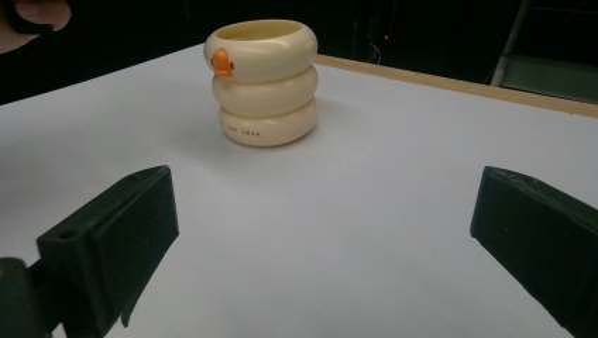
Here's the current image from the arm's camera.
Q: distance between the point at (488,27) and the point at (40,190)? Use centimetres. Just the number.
165.9
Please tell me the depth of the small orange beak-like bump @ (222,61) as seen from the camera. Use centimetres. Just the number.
24.4
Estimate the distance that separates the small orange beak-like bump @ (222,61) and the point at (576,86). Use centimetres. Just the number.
161.1
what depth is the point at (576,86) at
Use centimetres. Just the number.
126.8
